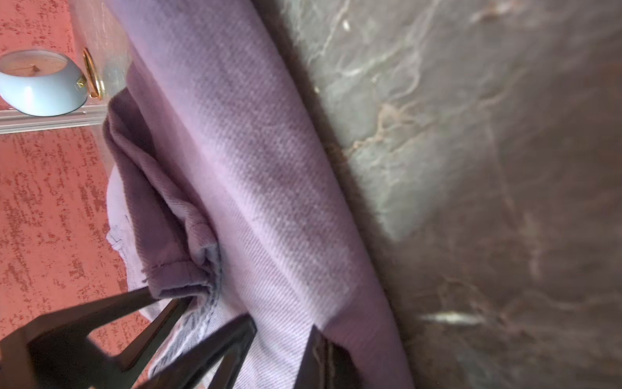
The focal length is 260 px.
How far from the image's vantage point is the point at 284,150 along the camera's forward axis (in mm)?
78

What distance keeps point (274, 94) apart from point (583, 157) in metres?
0.069

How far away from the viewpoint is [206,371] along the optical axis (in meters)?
0.134

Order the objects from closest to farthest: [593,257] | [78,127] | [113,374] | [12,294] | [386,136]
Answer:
1. [593,257]
2. [386,136]
3. [113,374]
4. [12,294]
5. [78,127]

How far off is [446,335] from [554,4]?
2.66 inches

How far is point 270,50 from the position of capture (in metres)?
0.079

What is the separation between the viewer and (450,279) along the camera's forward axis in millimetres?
62

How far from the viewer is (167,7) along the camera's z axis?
7.7 cm

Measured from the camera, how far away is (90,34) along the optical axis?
33.2 cm

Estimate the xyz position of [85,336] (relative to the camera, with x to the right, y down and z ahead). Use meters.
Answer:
(-0.128, 0.075, 0.157)

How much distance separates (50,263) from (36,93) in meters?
0.441

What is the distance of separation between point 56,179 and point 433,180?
87.3cm

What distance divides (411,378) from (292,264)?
0.048 metres

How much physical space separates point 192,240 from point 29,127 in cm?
79.6

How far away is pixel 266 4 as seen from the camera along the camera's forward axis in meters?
0.083

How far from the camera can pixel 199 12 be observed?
0.253 ft

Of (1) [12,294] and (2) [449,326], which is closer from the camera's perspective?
(2) [449,326]

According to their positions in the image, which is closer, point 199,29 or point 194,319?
point 199,29

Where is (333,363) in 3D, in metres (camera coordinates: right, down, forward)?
(0.006, 0.044, 0.074)

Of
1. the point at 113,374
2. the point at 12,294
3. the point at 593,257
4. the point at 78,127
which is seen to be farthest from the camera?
the point at 78,127

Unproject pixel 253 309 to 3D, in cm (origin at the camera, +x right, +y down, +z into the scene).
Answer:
(-3.1, 5.8, 14.5)

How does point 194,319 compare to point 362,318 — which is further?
point 194,319

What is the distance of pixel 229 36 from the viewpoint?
7.8 centimetres
